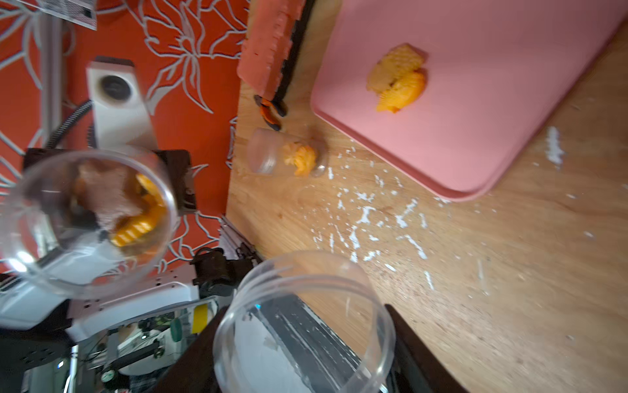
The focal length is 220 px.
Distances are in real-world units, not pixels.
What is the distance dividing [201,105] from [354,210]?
621 mm

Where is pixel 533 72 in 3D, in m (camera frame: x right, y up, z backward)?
(0.193, 0.094, -0.187)

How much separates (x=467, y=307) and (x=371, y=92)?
10.46 inches

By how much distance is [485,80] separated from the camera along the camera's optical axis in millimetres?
212

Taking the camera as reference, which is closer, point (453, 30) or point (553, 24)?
point (553, 24)

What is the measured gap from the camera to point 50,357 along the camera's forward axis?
0.38 m

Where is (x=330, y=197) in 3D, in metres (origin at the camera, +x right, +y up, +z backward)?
(0.040, -0.009, -0.373)

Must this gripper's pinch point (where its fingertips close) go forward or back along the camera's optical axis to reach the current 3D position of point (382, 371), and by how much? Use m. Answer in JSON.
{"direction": "back", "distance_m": 0.020}

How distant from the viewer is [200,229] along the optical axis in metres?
0.78

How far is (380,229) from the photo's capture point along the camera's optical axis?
29.7 cm

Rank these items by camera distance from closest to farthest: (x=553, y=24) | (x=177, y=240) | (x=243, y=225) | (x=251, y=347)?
(x=251, y=347)
(x=553, y=24)
(x=243, y=225)
(x=177, y=240)

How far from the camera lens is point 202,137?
72.5 centimetres

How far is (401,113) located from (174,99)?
66.1cm

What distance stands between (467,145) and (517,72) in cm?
6.6

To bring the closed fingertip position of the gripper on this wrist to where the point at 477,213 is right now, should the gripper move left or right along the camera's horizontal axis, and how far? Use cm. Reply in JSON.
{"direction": "right", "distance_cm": 16.6}

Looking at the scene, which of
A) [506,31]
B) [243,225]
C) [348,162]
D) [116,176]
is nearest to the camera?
[116,176]

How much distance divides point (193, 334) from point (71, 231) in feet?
2.88

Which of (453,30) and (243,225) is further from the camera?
(243,225)

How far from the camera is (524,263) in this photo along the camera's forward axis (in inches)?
7.38

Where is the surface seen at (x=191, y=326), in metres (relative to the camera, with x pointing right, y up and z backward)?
(-0.417, -0.453, -0.790)

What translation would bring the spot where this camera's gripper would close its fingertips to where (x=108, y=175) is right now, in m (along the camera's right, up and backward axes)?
(-0.138, 0.061, -0.056)

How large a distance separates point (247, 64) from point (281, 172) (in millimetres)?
330

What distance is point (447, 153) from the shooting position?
0.774ft

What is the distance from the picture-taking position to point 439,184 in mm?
240

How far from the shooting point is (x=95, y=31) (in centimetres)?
53.3

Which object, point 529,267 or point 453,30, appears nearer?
point 529,267

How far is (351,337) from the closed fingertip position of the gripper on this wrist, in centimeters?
27.4
